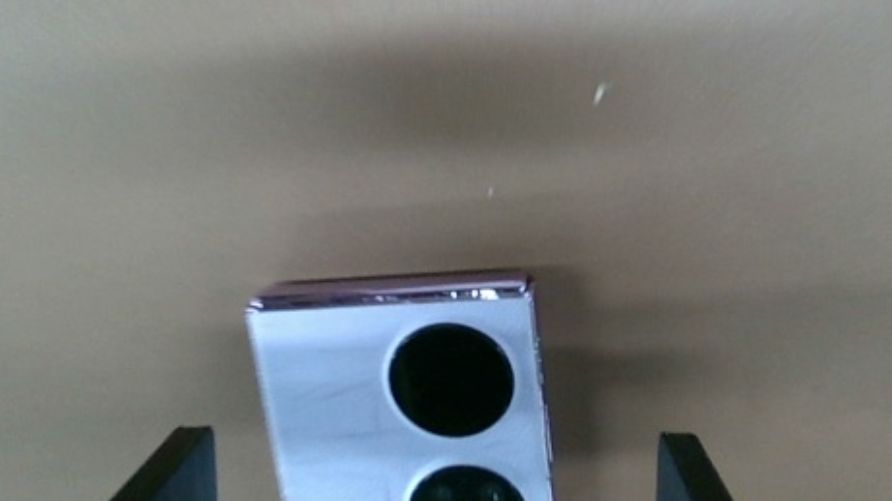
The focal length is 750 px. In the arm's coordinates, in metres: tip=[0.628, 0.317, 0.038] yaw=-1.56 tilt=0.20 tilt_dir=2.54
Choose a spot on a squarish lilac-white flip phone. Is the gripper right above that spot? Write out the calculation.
Squarish lilac-white flip phone: at (403, 442)
Going straight down, the gripper lands at: (457, 384)
Error right in the image ≈ -0.014 m
Error up in the image ≈ -0.017 m
Image right, in the arm's axes = (cos(yaw), sin(yaw)) = (cos(-1.56), sin(-1.56)) = (0.011, -1.000)
Image up, in the arm's axes = (-sin(yaw), cos(yaw)) = (1.000, 0.011)
Move = error right × image right + error up × image up = -0.014 × (0.011, -1.000) + (-0.017) × (1.000, 0.011) = (-0.017, 0.014) m
Target = tip + move = (0.628, 0.317) + (-0.017, 0.014) = (0.611, 0.331) m
Distance to move = √((-0.017)² + 0.014²) = 0.022 m
Lined up (within 0.02 m)? 0.022 ≥ 0.02, so no
